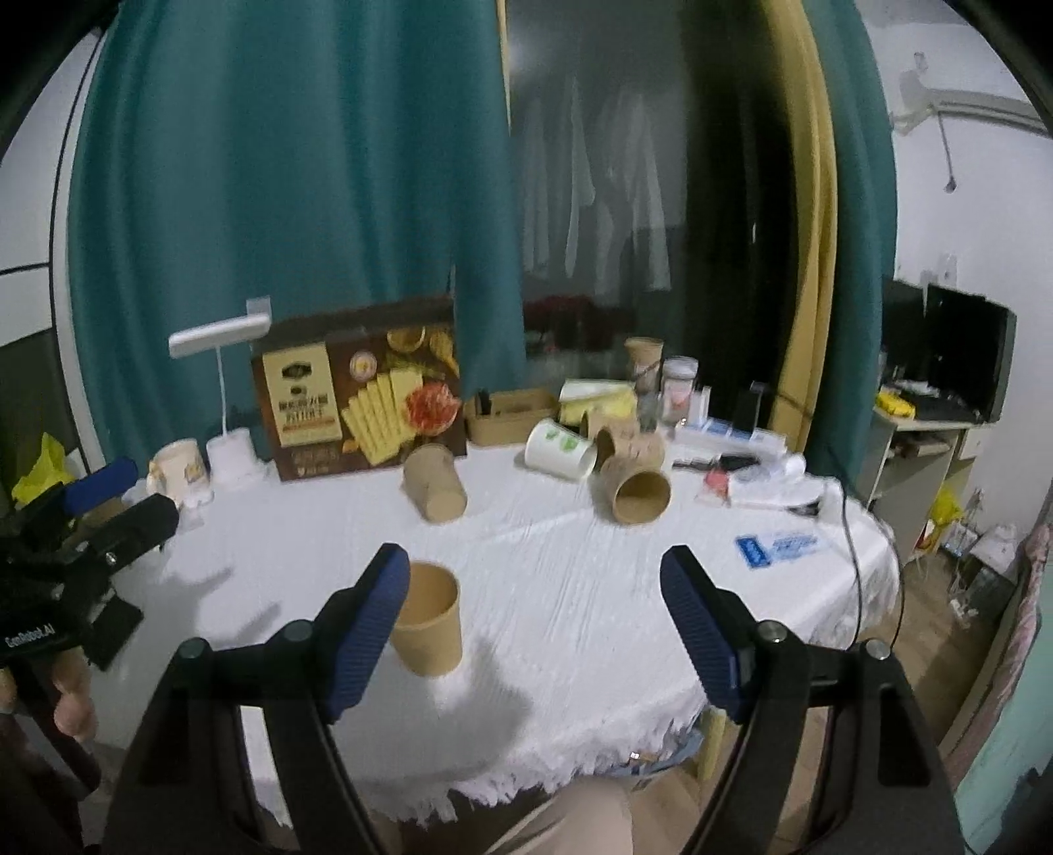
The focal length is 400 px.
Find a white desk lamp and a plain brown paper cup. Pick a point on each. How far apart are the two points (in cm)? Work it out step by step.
White desk lamp: pixel (231, 455), depth ≈ 57.5 cm
Plain brown paper cup: pixel (645, 449), depth ≈ 55.7 cm
Offset in the image plane ≈ 69.8 cm
Depth offset = 57.5 − 55.7 = 1.8 cm
Straight-line distance = √(offset in the image plane² + depth offset²) = √(69.8² + 1.8²) = 69.8 cm
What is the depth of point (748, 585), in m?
0.363
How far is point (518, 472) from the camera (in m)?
0.620
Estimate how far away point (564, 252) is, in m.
1.294
